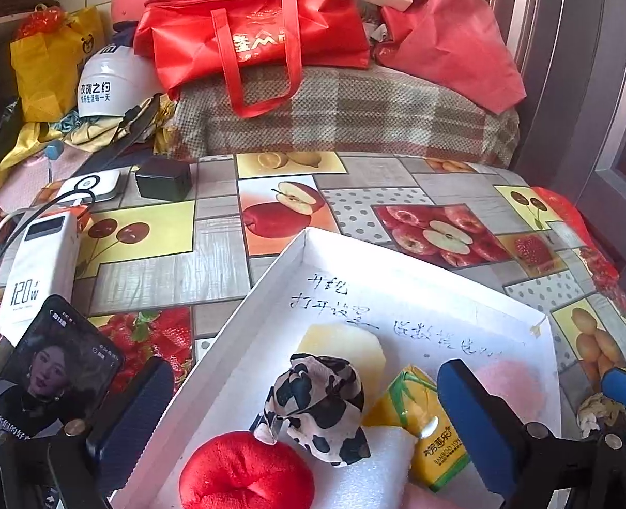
**Question:** What's the depth of the white foam block seen at (361, 496) in this frame?
[A] 223 mm [B] 125 mm
**Answer:** B

**Question:** What is the Euclidean distance between the shallow white cardboard tray seen at (418, 268) and the black smartphone seen at (41, 388)?
[A] 298 mm [B] 139 mm
**Answer:** A

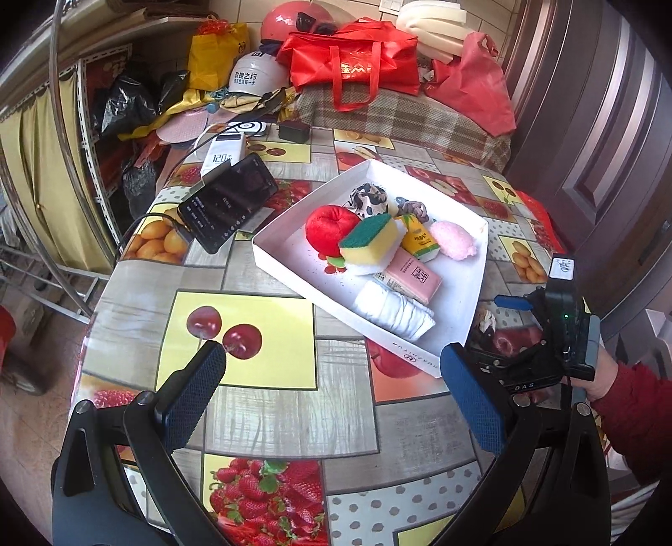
**Question:** What's the depth of the yellow tissue pack seen at (418, 239) in this frame?
[A] 338 mm [B] 646 mm
**Answer:** A

**Question:** What is the Euclidean distance between the green-yellow sponge seen at (369, 239) and the pink tissue pack seen at (413, 275)?
[A] 687 mm [B] 333 mm [C] 162 mm [D] 78 mm
**Answer:** D

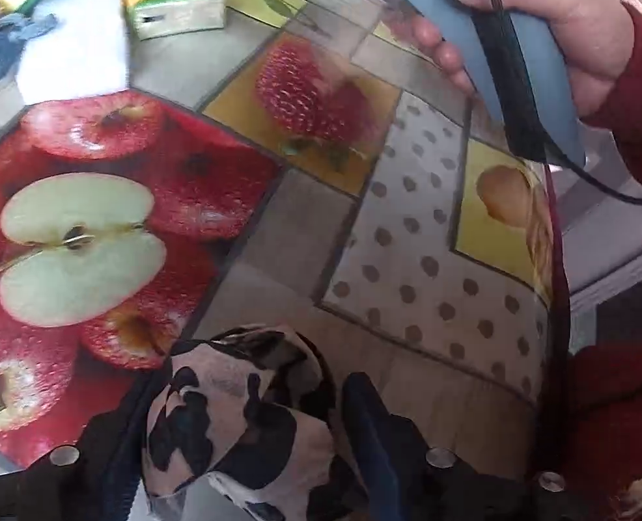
**Question:** What's the depth of the bench seen at (418, 264) in this frame?
[A] 92 mm [B] 344 mm [C] 665 mm [D] 178 mm
**Answer:** D

**Question:** What is the Euclidean distance between the point at (536, 471) and the bench seen at (418, 264)?
[A] 500 mm [B] 118 mm [C] 243 mm
**Answer:** B

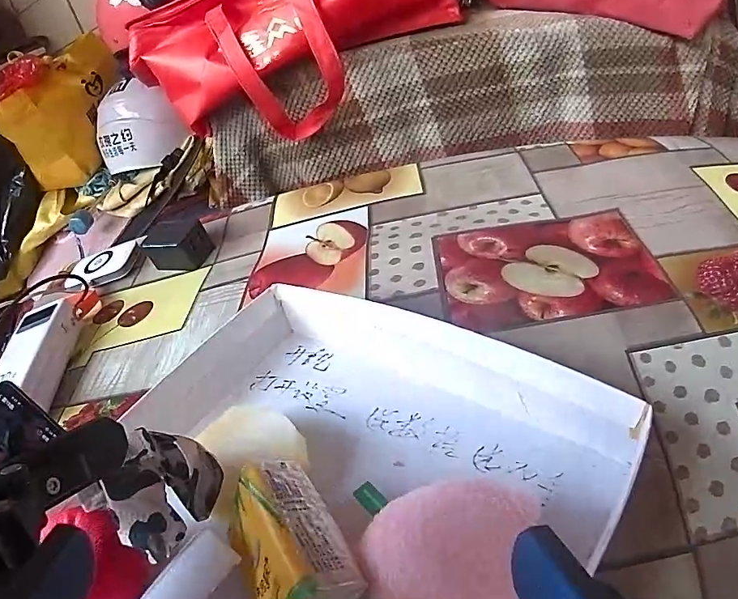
**Question:** What's the depth of the point at (418, 294) in this frame?
[A] 89 mm [B] 172 mm [C] 333 mm [D] 641 mm
**Answer:** C

**Question:** What is the Euclidean distance between the yellow bamboo-print tissue box seen at (293, 556) and the point at (532, 21)?
[A] 275 mm [B] 67 mm [C] 136 mm [D] 556 mm
**Answer:** D

